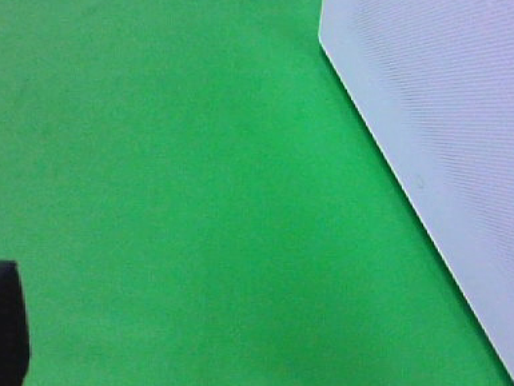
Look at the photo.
To be in line with the green cloth at <116, 114>, the fingertips should slide 12.7 cm left.
Ignoring sideways offset, the green cloth at <116, 114> is ahead of the fingertips along the gripper's pointing direction by 37.2 cm.
